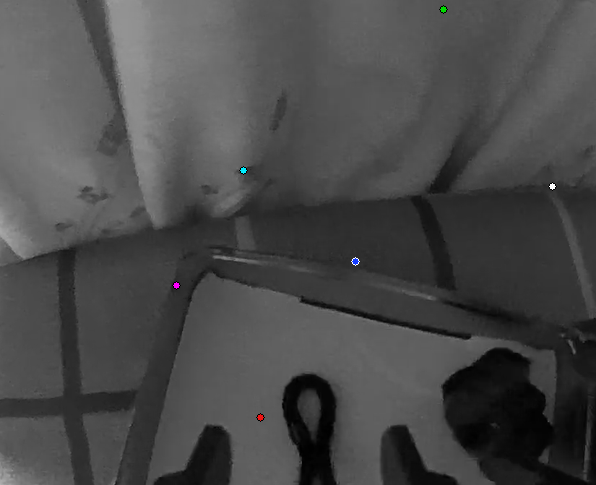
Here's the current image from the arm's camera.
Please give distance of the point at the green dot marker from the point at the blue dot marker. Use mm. approximately 138 millimeters
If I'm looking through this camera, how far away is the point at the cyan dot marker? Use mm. approximately 220 millimeters
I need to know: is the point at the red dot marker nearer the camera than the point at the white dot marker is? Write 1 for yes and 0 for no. 1
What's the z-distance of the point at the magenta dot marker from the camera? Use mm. approximately 182 millimeters
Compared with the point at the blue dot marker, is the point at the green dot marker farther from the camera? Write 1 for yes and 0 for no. 0
